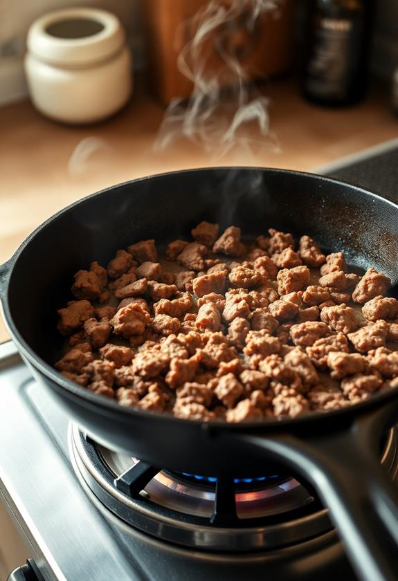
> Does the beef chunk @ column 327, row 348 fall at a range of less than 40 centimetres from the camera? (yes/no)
no
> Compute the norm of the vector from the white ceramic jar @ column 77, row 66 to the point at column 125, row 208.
24.4 centimetres
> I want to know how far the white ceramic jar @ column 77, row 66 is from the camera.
97.0 centimetres
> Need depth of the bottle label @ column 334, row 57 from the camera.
102.2 centimetres
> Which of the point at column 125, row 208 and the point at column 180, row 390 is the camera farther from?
the point at column 125, row 208
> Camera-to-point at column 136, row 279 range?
76.7 centimetres
